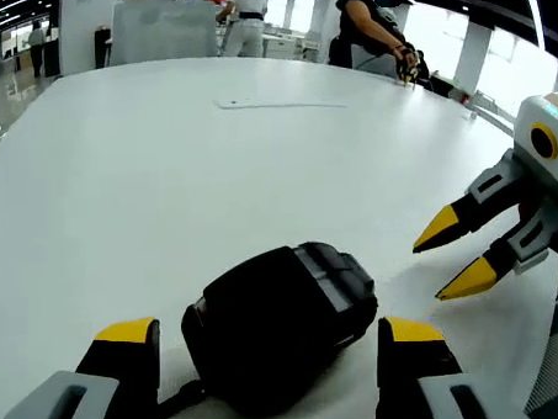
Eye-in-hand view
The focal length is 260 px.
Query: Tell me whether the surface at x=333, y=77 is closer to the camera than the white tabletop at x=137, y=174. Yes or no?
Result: No
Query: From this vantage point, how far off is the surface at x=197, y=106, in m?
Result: Roughly 0.433 m
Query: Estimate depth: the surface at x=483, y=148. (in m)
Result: Roughly 0.648 m
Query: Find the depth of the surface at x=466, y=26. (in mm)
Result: Roughly 3235 mm
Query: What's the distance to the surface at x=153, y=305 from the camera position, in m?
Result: Roughly 0.155 m
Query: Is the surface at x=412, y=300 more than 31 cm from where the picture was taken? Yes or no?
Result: No
